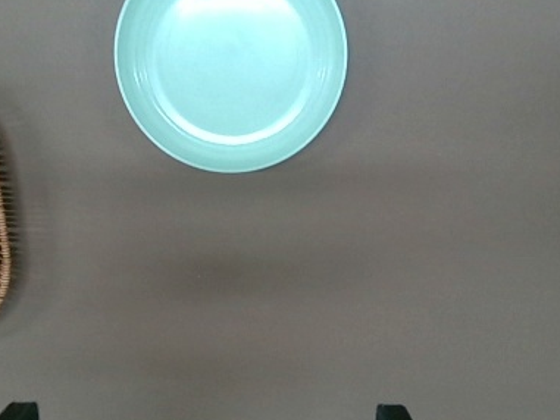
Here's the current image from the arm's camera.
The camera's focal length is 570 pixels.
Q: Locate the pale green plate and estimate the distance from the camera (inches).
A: (231, 50), 20 in
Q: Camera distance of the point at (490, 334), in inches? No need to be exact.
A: 23 in
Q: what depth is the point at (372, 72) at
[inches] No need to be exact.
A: 20 in
